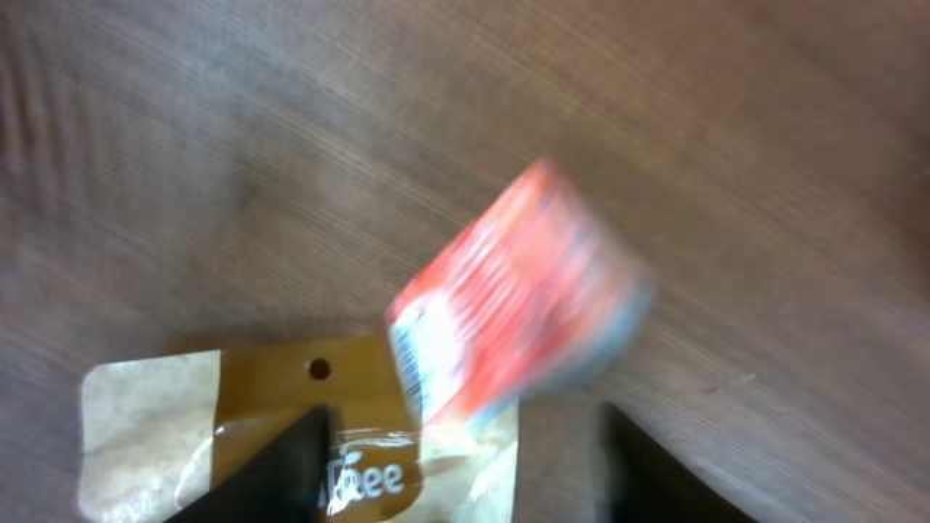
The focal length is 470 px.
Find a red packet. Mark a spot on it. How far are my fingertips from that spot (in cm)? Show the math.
Where the fingertips would meet: pixel (461, 429), depth ≈ 9.5 cm
Red packet: pixel (515, 317), depth ≈ 20.3 cm
Forward = object depth - fingertip depth = 20.3 - 9.5 = 10.8 cm
Right of the fingertips ≈ 2.2 cm
Down from the fingertips ≈ -1.0 cm
Straight-line distance = √(forward² + right² + down²) = √(10.8² + 2.2² + (-1.0)²) = 11.1 cm
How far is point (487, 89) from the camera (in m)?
0.20
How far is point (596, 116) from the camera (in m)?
0.21
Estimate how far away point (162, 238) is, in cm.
18.2
